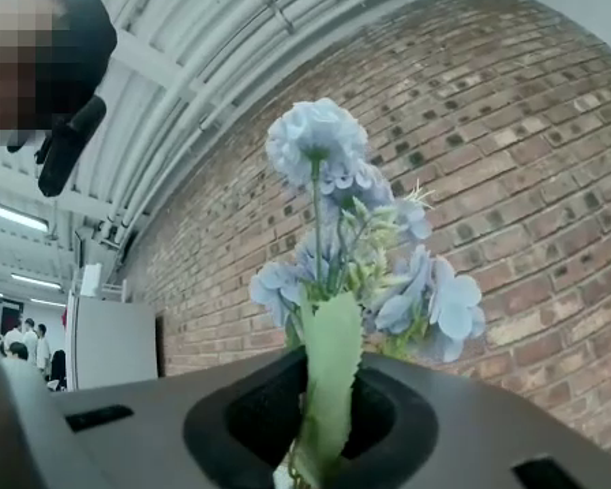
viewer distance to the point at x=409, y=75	55.3 centimeters
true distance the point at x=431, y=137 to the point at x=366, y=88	36.3 centimeters
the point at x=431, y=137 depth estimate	47.5 centimeters
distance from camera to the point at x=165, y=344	113.2 centimeters
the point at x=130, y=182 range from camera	146.2 centimeters
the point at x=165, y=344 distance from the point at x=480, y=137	180.8 centimeters
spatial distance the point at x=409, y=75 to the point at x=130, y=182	209.0 centimeters
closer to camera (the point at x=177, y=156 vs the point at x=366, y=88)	the point at x=366, y=88
